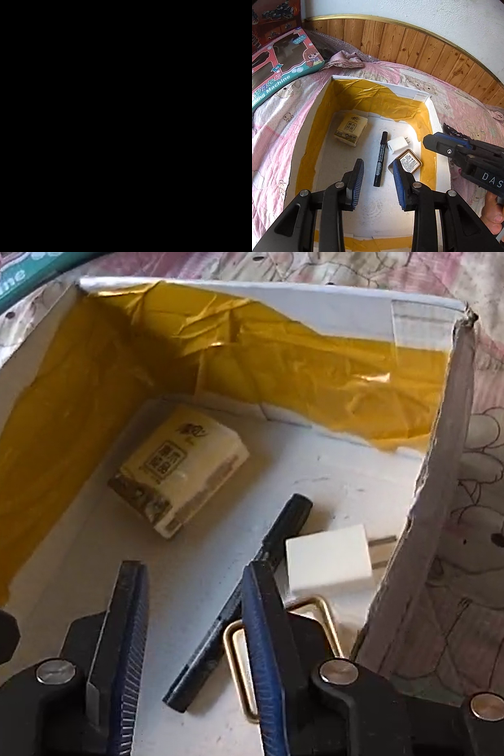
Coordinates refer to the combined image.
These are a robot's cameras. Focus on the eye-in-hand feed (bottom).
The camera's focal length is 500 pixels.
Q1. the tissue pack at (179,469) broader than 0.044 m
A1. yes

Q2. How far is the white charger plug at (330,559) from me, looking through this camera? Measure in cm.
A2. The depth is 23.9 cm.

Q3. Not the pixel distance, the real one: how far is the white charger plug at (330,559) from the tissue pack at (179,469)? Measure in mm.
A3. My estimate is 106 mm.

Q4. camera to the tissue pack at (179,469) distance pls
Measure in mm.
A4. Roughly 301 mm from the viewpoint.

